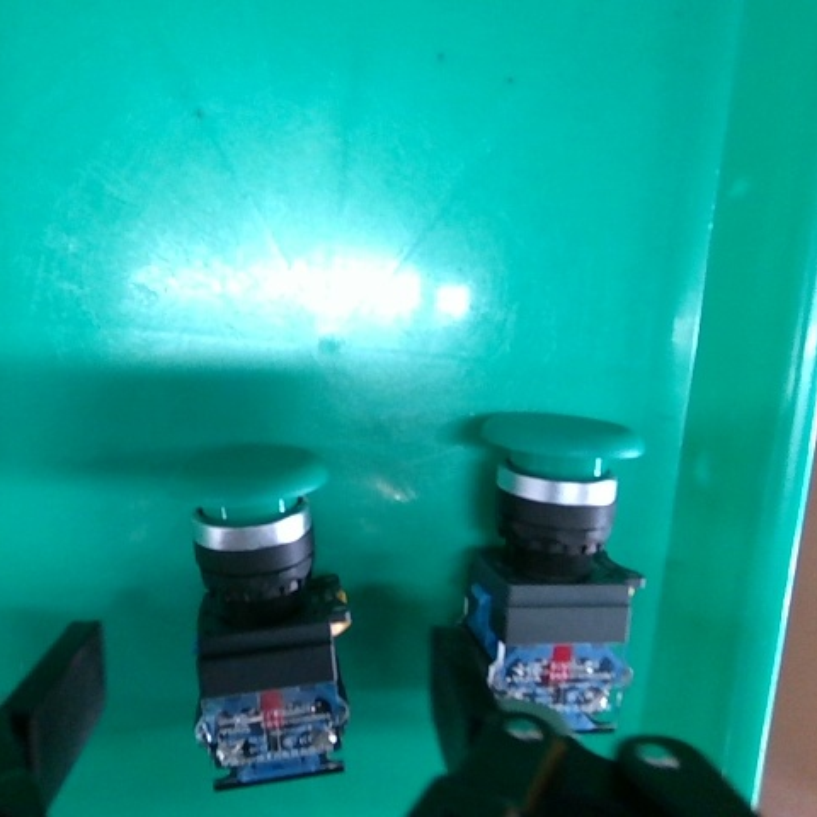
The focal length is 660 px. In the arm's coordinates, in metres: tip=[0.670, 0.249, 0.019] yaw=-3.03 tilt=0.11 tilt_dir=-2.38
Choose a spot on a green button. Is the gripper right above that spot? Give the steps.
Green button: pixel (259, 579)
Where the gripper would land: (272, 650)
Error right in the image: about -0.003 m
Error up in the image: about 0.019 m
Image right, in the arm's axes = (cos(yaw), sin(yaw)) = (cos(-3.03), sin(-3.03)) = (-0.994, -0.111)
Image up, in the arm's axes = (-sin(yaw), cos(yaw)) = (0.111, -0.994)
Move = error right * image right + error up * image up = -0.003 * (-0.994, -0.111) + 0.019 * (0.111, -0.994) = (0.005, -0.019) m
New position = tip + move = (0.670, 0.249) + (0.005, -0.019) = (0.675, 0.230) m
Length of the move = sqrt(0.005^2 + (-0.019)^2) = 0.01965 m
Lined up (within 0.02 m)? 0.01965 < 0.02, so yes
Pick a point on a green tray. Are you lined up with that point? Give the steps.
Green tray: pixel (276, 206)
Where the gripper would land: (272, 650)
Error right in the image: about 0.004 m
Error up in the image: about 0.113 m
Image right, in the arm's axes = (cos(yaw), sin(yaw)) = (cos(-3.03), sin(-3.03)) = (-0.994, -0.111)
Image up, in the arm's axes = (-sin(yaw), cos(yaw)) = (0.111, -0.994)
Move = error right * image right + error up * image up = 0.004 * (-0.994, -0.111) + 0.113 * (0.111, -0.994) = (0.009, -0.113) m
New position = tip + move = (0.670, 0.249) + (0.009, -0.113) = (0.679, 0.136) m
Length of the move = sqrt(0.009^2 + (-0.113)^2) = 0.113 m
Lined up (within 0.02 m)? 0.113 >= 0.02, so no
